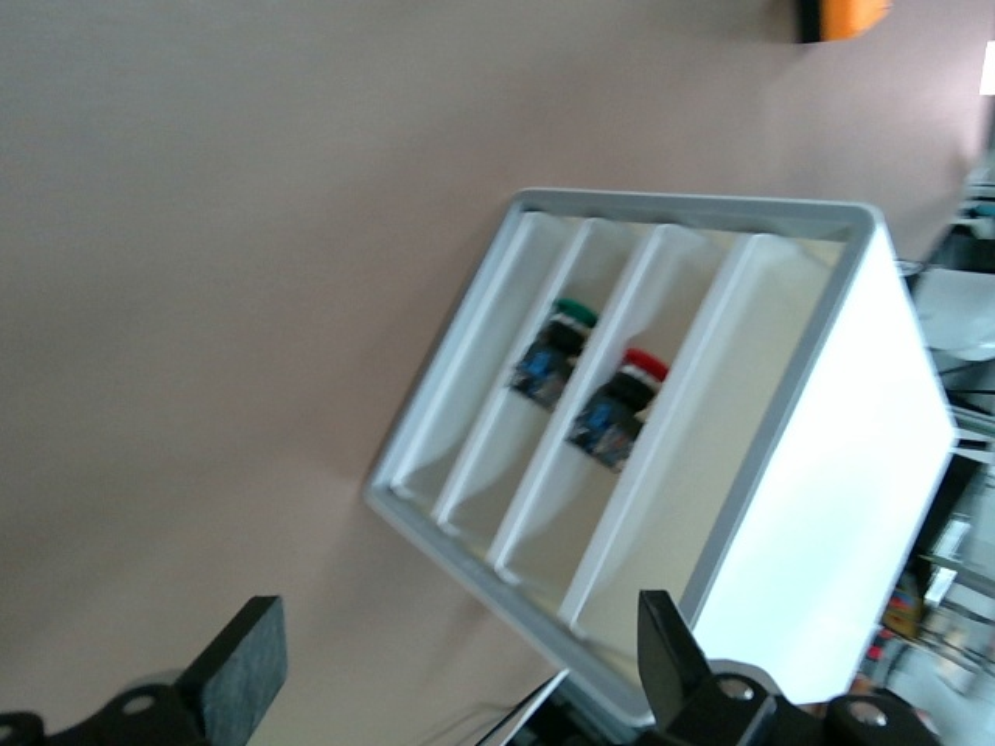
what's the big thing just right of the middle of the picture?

it's a white box with a grey rim and long dividers inside.

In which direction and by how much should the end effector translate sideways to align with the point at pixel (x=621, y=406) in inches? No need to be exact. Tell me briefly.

3 in to the right.

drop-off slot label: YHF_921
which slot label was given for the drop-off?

slot YHF_921

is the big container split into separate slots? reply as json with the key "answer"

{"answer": "yes"}

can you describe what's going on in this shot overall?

a white divided box with a grey rim sits on a plain brownish surface, holding two small dark bottles, one with a green cap and one with a red cap. black gripper parts show along the bottom edge, and there's a cluttered background on the right.

